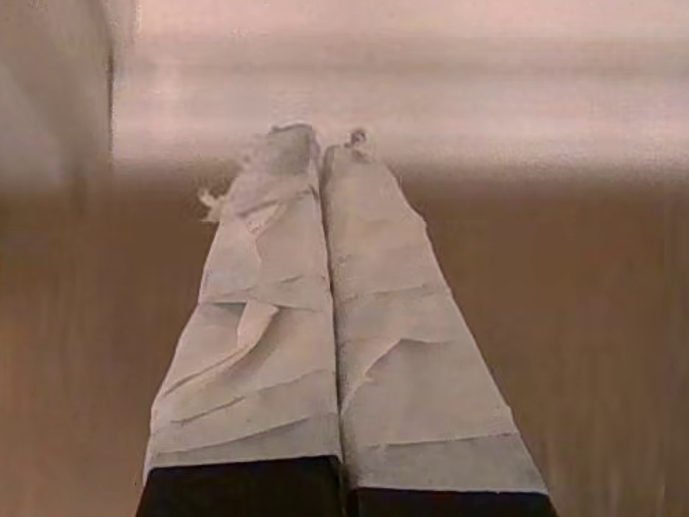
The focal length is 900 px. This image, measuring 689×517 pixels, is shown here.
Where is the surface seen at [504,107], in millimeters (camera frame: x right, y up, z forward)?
(145, 140, 838)

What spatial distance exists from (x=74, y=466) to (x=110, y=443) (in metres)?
0.035

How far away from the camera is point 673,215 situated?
87.5 cm

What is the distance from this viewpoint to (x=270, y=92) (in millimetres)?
801

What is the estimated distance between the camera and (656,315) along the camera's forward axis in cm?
84.9

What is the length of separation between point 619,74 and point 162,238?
0.450 m

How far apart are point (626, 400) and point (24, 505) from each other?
0.526 meters

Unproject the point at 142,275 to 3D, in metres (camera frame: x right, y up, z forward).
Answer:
(-0.183, -0.015, 0.793)

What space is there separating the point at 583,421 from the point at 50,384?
0.464 meters

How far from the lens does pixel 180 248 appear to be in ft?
2.634

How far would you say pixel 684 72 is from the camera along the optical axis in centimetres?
86.1

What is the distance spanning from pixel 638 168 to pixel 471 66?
181mm

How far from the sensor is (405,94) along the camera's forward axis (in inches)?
32.52

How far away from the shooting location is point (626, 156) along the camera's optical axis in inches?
33.32

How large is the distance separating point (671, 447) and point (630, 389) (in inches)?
2.27

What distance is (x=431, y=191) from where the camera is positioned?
845 millimetres

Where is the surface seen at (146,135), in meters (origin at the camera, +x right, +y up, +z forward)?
(-0.178, 0.111, 0.780)

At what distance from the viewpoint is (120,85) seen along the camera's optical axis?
2.555 ft
